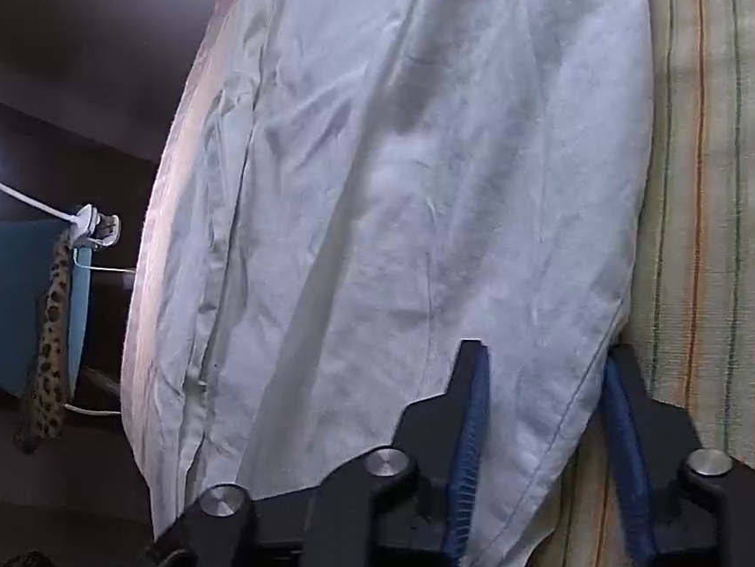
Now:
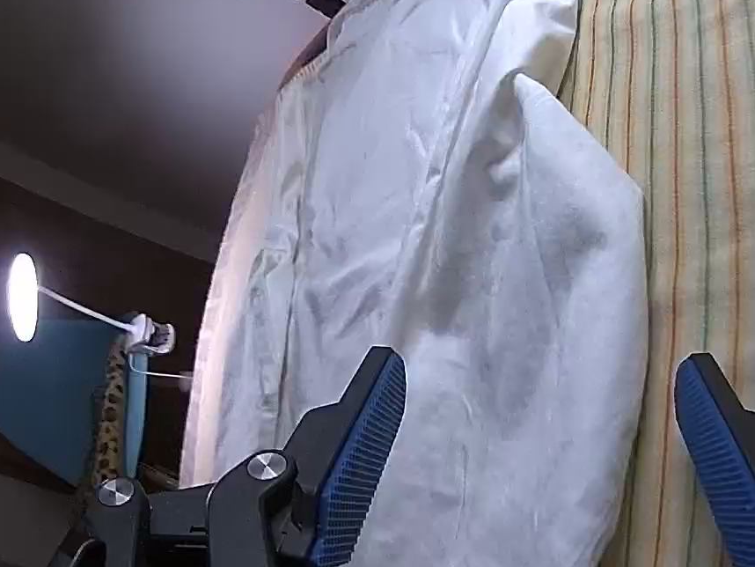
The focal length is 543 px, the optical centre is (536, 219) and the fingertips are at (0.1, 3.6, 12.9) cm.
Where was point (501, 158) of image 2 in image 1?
out of view
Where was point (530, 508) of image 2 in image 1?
[524, 302]
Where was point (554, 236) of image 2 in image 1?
[548, 7]
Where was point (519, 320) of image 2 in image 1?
[500, 96]
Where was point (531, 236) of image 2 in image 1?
[521, 10]
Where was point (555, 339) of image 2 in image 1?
[541, 112]
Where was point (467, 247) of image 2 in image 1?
[446, 39]
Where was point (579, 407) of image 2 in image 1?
[584, 177]
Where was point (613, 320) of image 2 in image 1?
[617, 85]
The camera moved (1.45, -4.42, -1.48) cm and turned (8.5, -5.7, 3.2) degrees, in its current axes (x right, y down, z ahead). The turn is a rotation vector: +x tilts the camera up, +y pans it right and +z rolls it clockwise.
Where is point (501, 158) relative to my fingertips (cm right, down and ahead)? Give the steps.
Same point in image 1: out of view, so can't triangulate
Depth by eye ≈ 18.6 cm
Right of the camera = (x − centre x) × depth ÷ focal length = (501 − 536) × 18.6 ÷ 543 = -1.2 cm
Down from the camera = (y − centre y) × depth ÷ focal length = (158 − 219) × 18.6 ÷ 543 = -2.1 cm
Offset = (right, down, depth) − fingertips = (-1.2, -2.1, 18.6) − (0.1, 3.6, 12.9) = (-1.3, -5.7, 5.7) cm
Between the fingers? no
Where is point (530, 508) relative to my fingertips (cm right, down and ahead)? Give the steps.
Same point in image 1: (524, 302)
Lens distortion: too large to triangulate
Depth by eye ≈ 14.4 cm
Right of the camera ≈ -0.2 cm
Down from the camera ≈ 8.6 cm
Offset = (right, down, depth) − fingertips = (-0.2, 8.6, 14.4) − (0.1, 3.6, 12.9) = (-0.3, 5.0, 1.5) cm
Between the fingers? no
